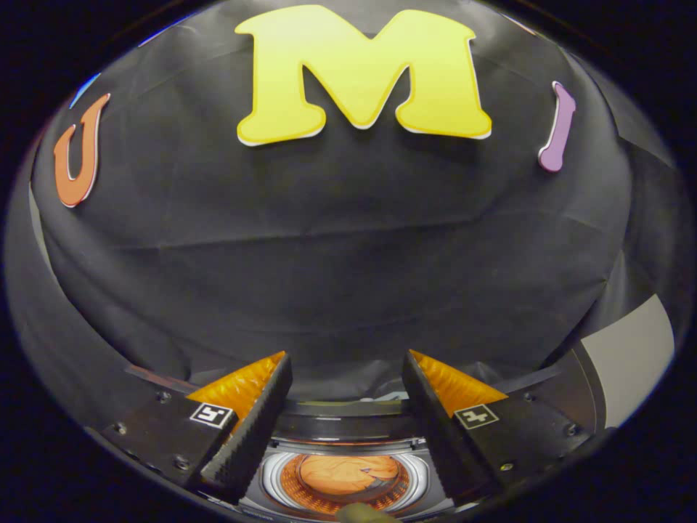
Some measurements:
depth at the booth wall at column 346, row 269 (mm): 450
camera distance difference the spot at pixel column 369, row 355 vs the spot at pixel column 319, row 275 (mm): 229
the spot at pixel column 150, row 272 depth estimate (mm): 413
camera-to-spot at pixel column 184, row 197 distance (mm): 316
the spot at pixel column 395, row 260 compared to the spot at pixel column 413, row 173, nearer: spot at pixel column 413, row 173
